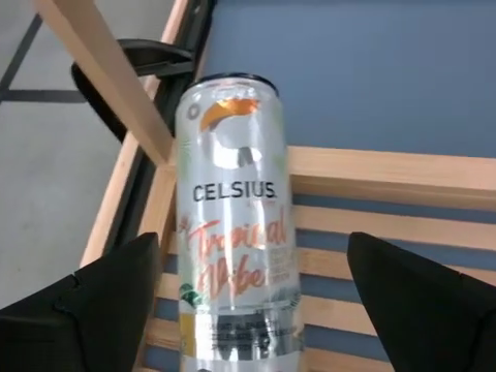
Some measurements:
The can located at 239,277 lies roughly 3 cm from the fingertips.
